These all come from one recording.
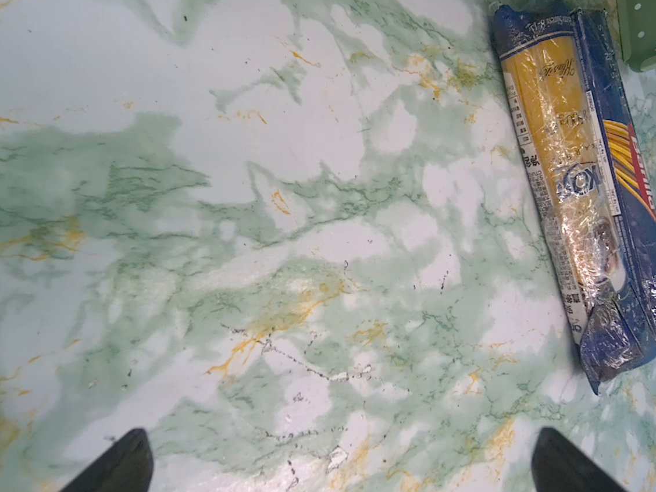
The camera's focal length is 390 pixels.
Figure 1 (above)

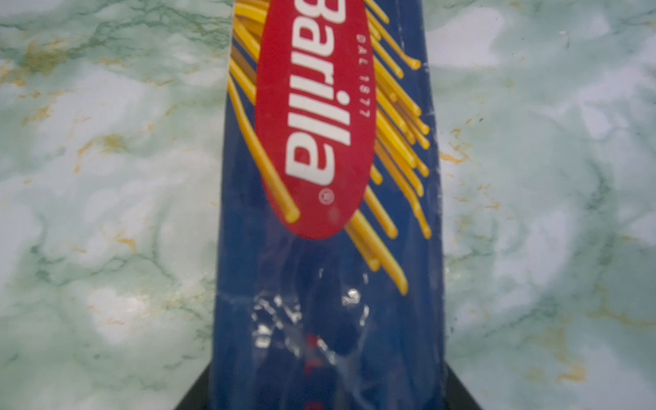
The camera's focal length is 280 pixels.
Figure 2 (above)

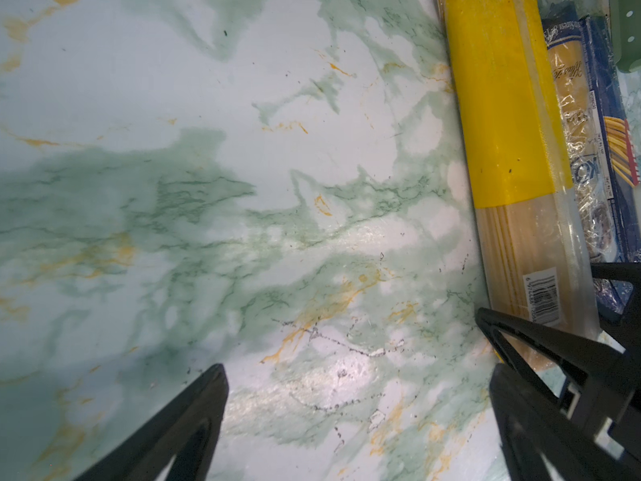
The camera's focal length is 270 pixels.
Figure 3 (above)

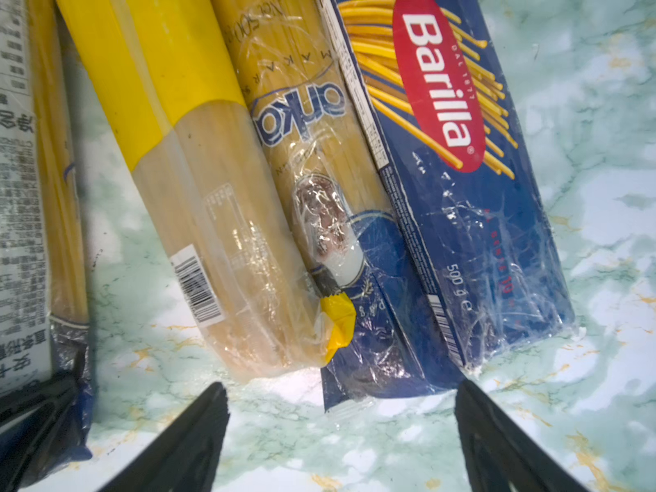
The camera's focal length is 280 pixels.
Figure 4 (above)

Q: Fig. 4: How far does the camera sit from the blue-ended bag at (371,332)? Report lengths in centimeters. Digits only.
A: 13.5
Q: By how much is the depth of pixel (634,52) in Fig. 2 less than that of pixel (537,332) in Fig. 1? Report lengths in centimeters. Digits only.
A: 17.0
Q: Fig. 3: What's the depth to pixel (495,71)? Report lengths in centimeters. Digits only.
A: 15.5
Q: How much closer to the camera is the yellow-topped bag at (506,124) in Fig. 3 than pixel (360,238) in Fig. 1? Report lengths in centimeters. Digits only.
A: 5.4
